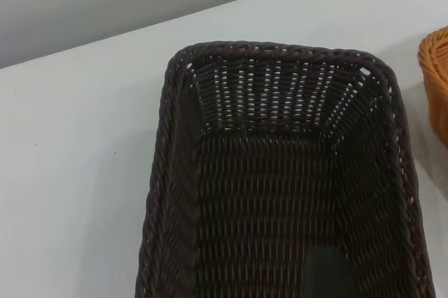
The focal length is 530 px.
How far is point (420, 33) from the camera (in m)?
0.651
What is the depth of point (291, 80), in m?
0.505
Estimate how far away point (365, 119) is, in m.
0.491
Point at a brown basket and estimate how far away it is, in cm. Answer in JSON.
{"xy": [284, 157], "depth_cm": 53.5}
